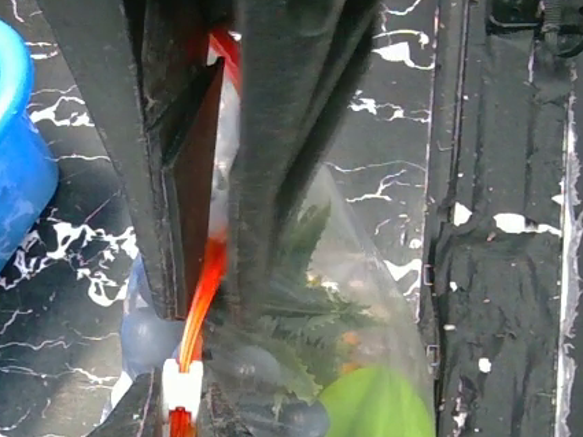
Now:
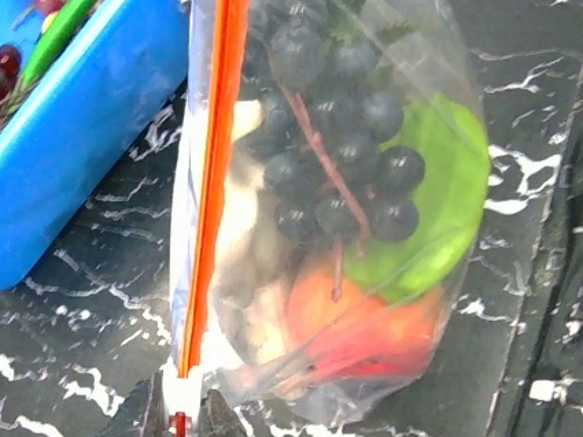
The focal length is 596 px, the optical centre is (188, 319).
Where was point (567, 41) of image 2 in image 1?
[408, 153]
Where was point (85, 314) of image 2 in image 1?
out of view
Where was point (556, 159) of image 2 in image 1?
[417, 263]
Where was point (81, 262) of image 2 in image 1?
out of view
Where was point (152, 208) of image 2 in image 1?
[32, 340]
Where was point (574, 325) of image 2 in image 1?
[460, 418]
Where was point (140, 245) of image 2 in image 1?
[23, 381]
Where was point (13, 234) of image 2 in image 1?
out of view
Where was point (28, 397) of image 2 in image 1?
out of view
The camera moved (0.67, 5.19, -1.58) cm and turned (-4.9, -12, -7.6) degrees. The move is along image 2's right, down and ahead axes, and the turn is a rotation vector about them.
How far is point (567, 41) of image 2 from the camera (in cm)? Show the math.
Same point in image 1: (408, 153)
Lens distortion: too large to triangulate
Depth by eye ≈ 34.8 cm
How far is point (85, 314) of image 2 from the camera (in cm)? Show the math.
Same point in image 1: out of view, so can't triangulate
Depth by eye ≈ 44.9 cm
